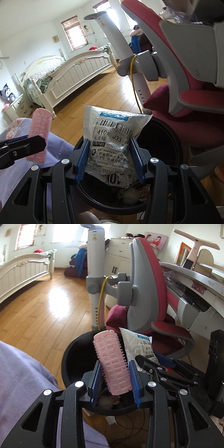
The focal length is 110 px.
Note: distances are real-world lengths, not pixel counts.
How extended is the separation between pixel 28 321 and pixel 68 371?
1.01m

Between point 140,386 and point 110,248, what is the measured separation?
2.38 meters

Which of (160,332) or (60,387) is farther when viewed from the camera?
(60,387)

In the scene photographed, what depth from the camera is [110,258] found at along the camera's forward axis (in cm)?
171.7

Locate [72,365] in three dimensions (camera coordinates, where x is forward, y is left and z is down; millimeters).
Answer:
(294, 117, 87)

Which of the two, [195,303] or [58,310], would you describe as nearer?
[195,303]

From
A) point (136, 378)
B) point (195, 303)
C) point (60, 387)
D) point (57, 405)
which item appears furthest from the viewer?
point (60, 387)

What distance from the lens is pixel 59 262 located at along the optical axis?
2.31 meters

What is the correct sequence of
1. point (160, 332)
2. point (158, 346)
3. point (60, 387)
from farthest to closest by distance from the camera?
point (60, 387) > point (158, 346) > point (160, 332)

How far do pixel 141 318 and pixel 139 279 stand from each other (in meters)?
0.14

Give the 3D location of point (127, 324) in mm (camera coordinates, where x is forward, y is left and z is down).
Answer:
(463, -69, -52)

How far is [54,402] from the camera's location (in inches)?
2.45

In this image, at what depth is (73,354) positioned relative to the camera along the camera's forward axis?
11.71 inches

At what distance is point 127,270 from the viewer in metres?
1.65

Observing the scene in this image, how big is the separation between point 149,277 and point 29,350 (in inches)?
36.14

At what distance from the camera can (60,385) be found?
0.57 meters

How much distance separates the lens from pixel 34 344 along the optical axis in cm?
71.9

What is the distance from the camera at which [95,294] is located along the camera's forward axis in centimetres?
44.3

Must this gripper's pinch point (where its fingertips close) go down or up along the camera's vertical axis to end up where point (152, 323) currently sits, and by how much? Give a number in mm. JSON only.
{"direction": "up", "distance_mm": 76}

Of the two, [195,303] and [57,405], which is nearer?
[57,405]

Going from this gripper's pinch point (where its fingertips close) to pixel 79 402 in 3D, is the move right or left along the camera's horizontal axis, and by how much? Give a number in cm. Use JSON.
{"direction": "left", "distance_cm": 2.6}

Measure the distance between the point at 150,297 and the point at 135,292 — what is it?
76 millimetres

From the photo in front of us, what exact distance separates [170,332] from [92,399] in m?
0.30

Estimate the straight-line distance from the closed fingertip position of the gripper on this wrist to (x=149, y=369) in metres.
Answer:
0.05

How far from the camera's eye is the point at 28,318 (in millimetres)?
891

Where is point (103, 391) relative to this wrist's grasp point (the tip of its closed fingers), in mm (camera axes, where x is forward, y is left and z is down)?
(299, 41, 207)

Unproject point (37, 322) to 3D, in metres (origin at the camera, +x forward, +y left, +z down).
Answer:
(0.891, 0.767, -0.142)
